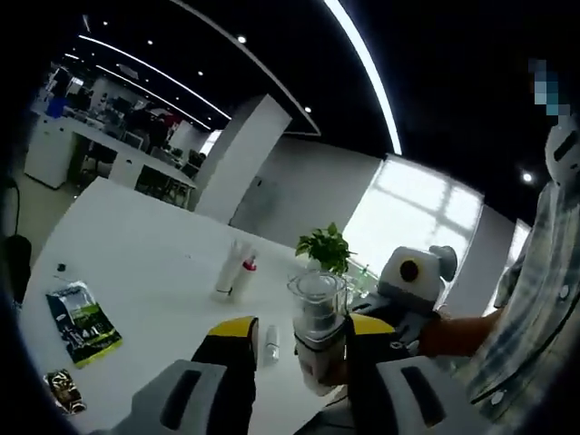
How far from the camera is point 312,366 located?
10.0 centimetres

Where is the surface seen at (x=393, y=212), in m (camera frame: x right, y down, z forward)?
(1.451, -0.094, 2.423)

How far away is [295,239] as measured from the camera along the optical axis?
3.072 metres

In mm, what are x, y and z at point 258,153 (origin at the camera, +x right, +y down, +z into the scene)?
(-515, -1024, 2945)

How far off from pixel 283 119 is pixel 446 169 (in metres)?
2.721

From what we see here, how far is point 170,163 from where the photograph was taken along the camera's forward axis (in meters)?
2.871

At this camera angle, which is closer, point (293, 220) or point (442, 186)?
point (442, 186)

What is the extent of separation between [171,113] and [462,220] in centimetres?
774.5

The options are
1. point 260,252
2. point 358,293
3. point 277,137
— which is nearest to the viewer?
point 358,293

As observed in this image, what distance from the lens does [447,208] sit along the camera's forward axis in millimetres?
1990

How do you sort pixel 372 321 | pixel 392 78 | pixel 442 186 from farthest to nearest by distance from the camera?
pixel 442 186, pixel 392 78, pixel 372 321

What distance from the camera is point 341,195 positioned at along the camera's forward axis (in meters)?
2.905

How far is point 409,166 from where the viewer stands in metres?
2.465

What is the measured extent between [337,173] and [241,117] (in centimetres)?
181.6

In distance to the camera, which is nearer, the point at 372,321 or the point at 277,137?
the point at 372,321

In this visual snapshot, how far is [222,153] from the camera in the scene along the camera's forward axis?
103.15 inches

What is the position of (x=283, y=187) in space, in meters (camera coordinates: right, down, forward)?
(-0.120, -0.559, 3.557)

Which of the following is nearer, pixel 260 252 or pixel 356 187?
pixel 260 252

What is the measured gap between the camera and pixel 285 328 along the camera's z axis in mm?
502

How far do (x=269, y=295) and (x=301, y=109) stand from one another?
2.995 meters

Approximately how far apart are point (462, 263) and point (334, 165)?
8.336ft

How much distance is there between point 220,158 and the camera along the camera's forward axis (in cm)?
261.9

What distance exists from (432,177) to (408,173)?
0.386 metres
